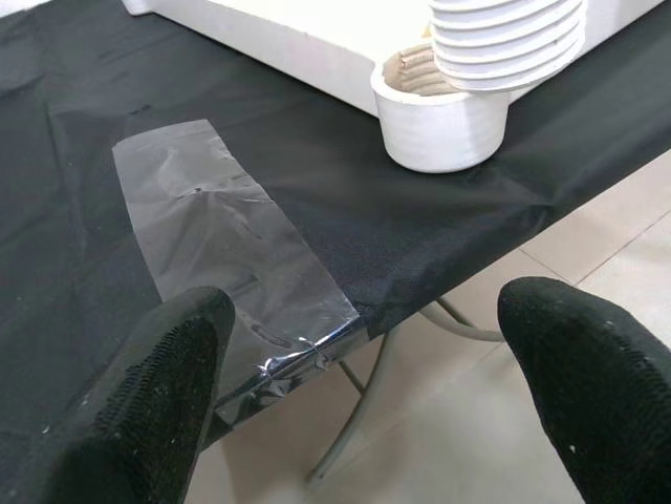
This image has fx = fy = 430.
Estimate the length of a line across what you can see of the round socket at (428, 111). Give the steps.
Real size ≈ 6.2 cm
Edge pixels: (372, 74), (490, 153)
Apparent size = sqrt((490 - 372)^2 + (153 - 74)^2) = 142 px
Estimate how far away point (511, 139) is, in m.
0.192
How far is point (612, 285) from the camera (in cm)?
84.7
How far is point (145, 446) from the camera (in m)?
0.060
